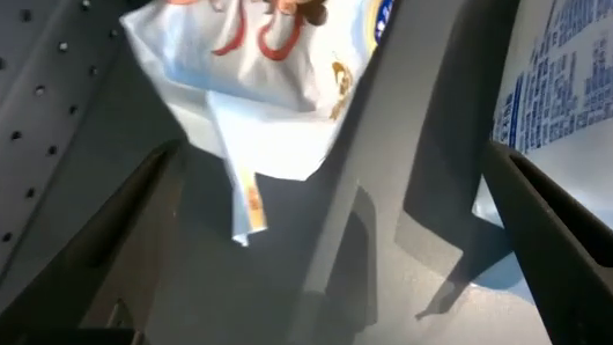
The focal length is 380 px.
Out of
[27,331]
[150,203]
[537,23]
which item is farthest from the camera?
[537,23]

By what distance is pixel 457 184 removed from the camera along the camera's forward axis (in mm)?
206

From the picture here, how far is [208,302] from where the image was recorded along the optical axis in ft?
0.653

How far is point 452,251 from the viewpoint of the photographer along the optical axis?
0.197 metres

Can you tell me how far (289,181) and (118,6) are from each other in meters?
0.147

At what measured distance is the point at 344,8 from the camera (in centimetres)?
11.7

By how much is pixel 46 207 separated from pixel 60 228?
0.050ft

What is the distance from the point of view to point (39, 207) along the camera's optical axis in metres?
0.216

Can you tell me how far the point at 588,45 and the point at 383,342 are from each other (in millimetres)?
153

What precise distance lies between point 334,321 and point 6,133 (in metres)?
0.185

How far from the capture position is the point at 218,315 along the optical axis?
197 millimetres

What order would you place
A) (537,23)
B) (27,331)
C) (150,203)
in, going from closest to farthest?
(27,331) < (150,203) < (537,23)

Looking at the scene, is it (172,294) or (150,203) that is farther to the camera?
(172,294)

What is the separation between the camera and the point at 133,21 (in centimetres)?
11.6

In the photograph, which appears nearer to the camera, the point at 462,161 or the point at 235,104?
the point at 235,104

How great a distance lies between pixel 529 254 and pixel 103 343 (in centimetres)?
9.8

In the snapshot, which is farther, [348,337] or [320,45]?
[348,337]

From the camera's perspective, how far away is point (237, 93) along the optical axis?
0.368ft

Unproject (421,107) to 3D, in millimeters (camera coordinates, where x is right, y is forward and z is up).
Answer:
(65, 217, 37)

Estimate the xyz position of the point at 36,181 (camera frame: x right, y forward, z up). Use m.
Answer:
(-0.147, 0.207, -0.005)

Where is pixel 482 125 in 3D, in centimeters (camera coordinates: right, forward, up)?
(9.9, 21.4, 2.6)

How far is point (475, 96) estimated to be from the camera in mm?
217
